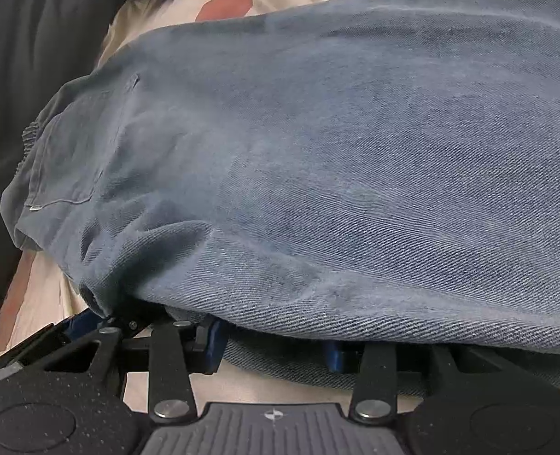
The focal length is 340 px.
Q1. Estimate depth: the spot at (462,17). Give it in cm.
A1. Its depth is about 16.1 centimeters.

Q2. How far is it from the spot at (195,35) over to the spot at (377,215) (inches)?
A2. Around 9.6 inches, point to point.

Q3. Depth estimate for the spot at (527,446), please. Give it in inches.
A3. Somewhere near 1.5 inches.

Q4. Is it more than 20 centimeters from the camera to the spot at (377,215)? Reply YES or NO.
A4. NO

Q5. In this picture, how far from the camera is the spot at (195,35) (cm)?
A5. The depth is 26.8 centimeters.

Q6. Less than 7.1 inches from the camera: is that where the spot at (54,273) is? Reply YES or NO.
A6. NO

